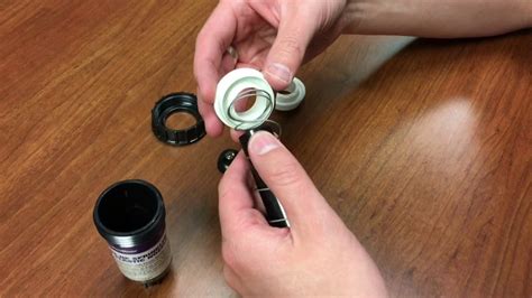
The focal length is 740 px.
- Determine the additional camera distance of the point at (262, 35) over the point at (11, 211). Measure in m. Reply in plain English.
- The point at (262, 35) is farther by 0.090 m.
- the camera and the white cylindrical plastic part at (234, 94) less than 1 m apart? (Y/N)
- Y
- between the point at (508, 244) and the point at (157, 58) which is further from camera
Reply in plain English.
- The point at (157, 58) is the more distant one.
